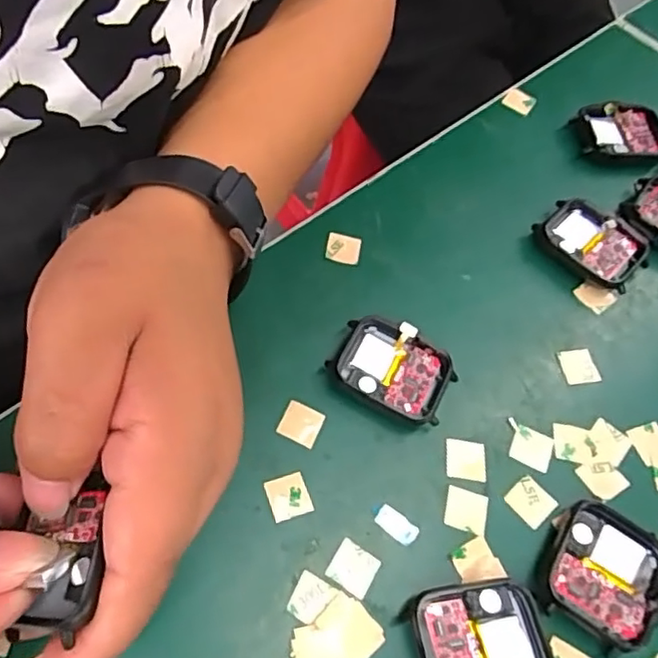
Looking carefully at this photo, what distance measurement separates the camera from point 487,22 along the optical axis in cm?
70.3

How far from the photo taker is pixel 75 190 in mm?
235

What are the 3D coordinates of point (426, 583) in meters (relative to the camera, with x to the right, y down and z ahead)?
(0.033, 0.092, 0.231)

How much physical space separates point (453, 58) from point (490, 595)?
62.2 centimetres

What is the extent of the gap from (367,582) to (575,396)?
12.2 centimetres

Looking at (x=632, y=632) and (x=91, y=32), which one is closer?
(x=91, y=32)

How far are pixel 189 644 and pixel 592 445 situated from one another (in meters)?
0.175

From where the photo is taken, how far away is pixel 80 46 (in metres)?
0.200

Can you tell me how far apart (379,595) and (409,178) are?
0.649 feet

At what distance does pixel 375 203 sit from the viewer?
0.308 meters

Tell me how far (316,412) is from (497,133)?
19.7cm

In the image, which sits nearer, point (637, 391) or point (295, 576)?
point (295, 576)

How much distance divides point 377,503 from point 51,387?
13.5 cm

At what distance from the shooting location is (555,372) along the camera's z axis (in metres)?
0.283

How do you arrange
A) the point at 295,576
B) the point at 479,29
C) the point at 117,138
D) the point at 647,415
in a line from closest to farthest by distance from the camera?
the point at 295,576 → the point at 117,138 → the point at 647,415 → the point at 479,29

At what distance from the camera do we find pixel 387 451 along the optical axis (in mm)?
251

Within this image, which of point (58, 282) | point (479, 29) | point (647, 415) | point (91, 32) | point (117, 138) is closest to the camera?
point (58, 282)

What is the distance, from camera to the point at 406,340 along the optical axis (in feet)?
0.870

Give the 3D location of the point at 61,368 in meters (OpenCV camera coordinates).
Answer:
(-0.072, 0.010, 0.154)

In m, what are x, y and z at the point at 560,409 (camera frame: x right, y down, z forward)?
(0.094, 0.033, 0.275)

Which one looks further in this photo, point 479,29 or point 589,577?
point 479,29

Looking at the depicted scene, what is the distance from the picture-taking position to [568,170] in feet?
1.130

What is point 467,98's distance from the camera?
693 mm
